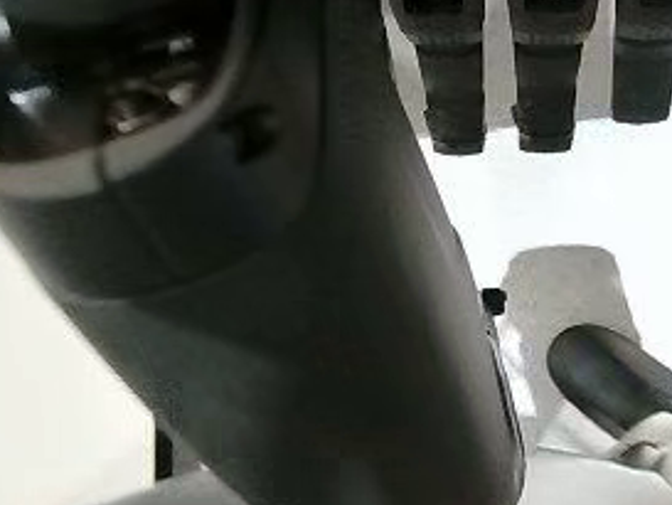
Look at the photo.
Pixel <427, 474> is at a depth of 8.2 cm.
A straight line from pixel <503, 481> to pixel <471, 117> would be 8.5 cm long.
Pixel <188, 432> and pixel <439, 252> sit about 2.9 cm from each other.
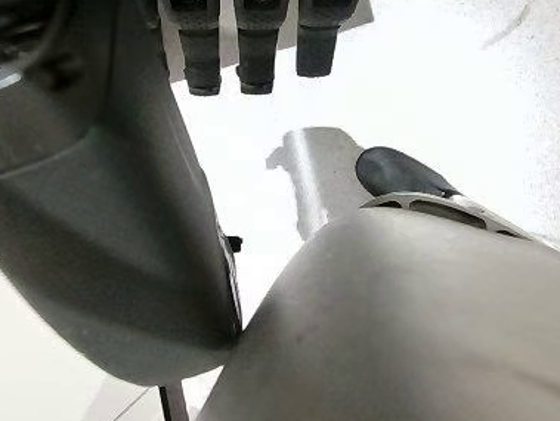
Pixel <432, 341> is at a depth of 6.5 cm.
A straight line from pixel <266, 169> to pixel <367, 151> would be 13.6 cm long.
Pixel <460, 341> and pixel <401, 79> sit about 56.5 cm from each other.
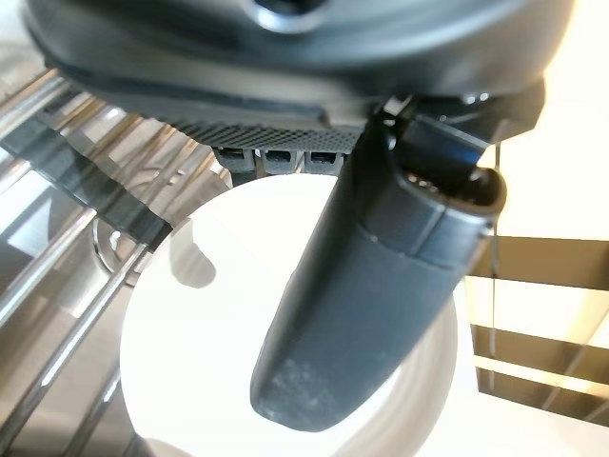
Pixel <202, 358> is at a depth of 17.7 cm.
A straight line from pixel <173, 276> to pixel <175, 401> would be 7.4 cm long.
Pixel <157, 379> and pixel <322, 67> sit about 18.3 cm from each other.
